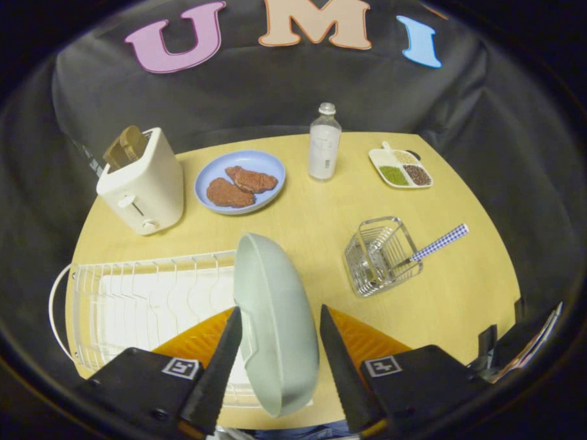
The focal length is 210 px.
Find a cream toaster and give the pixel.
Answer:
[142, 182]

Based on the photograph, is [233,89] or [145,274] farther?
[233,89]

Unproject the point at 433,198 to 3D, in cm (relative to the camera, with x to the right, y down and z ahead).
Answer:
(37.3, -7.1, 47.2)

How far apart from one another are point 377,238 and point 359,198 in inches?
6.73

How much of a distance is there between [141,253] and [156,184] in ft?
0.609

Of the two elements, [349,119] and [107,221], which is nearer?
[107,221]

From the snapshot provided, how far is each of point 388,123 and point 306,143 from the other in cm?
41.9

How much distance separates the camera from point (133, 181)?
26.8 cm

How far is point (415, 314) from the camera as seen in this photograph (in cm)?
29.3

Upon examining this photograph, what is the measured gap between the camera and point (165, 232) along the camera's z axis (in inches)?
15.82

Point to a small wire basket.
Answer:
(380,256)

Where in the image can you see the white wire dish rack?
(145, 305)

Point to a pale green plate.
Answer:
[274, 311]

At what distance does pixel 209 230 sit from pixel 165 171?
17.2cm

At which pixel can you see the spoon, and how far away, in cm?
(438,241), 22.0 cm

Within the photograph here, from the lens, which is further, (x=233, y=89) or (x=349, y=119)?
(x=349, y=119)

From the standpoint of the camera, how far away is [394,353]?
0.072 metres

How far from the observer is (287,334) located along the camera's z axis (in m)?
0.094

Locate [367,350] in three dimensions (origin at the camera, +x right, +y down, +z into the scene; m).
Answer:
(0.037, 0.072, 0.079)

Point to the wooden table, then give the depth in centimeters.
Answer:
(448, 298), 30.4 centimeters

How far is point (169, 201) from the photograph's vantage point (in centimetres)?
35.8

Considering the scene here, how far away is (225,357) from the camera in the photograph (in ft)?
0.269

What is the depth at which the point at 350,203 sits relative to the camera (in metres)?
0.462
